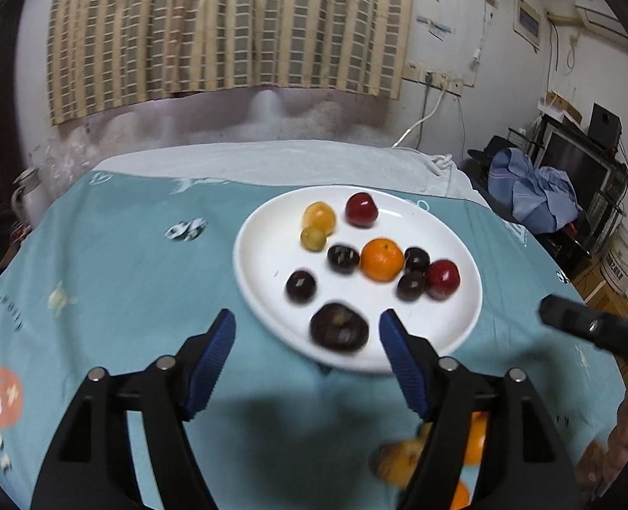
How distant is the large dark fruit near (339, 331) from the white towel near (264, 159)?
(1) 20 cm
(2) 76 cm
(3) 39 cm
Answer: 3
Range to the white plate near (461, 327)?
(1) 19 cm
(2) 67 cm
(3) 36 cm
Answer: 1
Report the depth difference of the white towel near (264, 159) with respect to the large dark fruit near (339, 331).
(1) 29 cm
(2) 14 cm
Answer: 1
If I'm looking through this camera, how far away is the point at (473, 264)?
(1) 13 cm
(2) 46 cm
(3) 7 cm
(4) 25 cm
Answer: 4
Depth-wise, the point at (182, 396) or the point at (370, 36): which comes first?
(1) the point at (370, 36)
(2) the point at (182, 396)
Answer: 2
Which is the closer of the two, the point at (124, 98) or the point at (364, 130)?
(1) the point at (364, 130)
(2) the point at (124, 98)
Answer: 2
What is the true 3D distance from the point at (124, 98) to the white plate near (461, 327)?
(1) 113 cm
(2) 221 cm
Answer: 1
